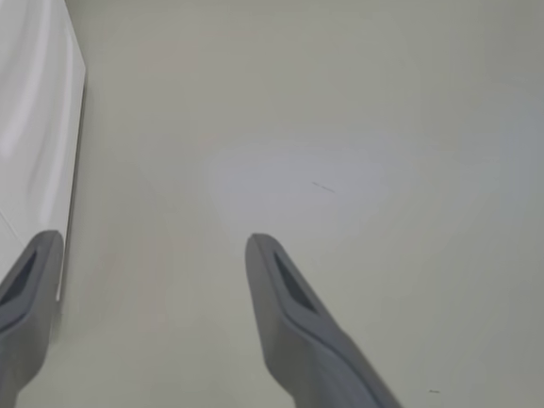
As for pixel column 486, row 231 and pixel column 266, row 62, the farther away is pixel column 266, row 62.
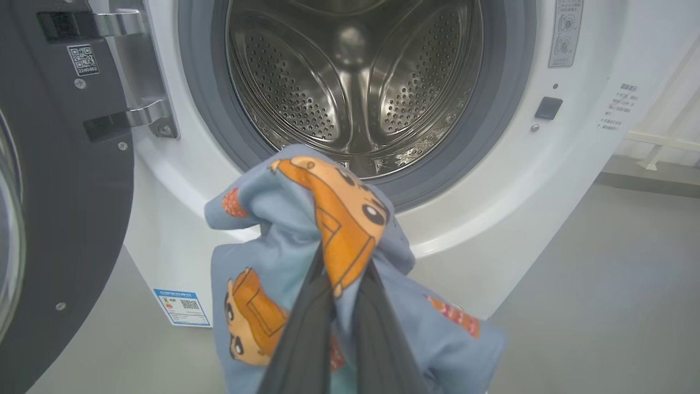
As for pixel column 254, row 159 and pixel column 85, row 250, the farther away is pixel column 254, row 159.
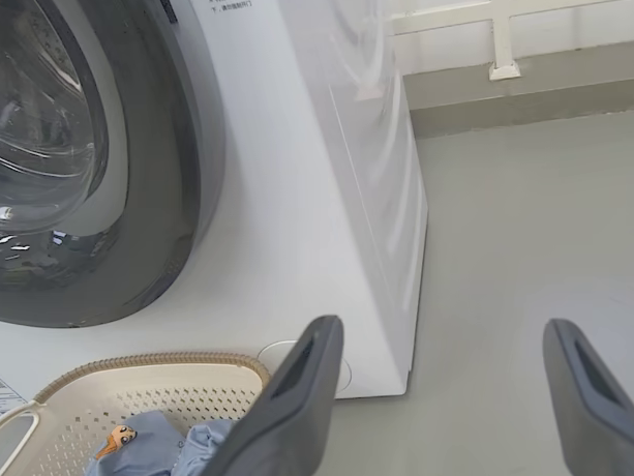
As for pixel column 399, row 277 and pixel column 253, row 462, the farther away is pixel column 399, row 277.
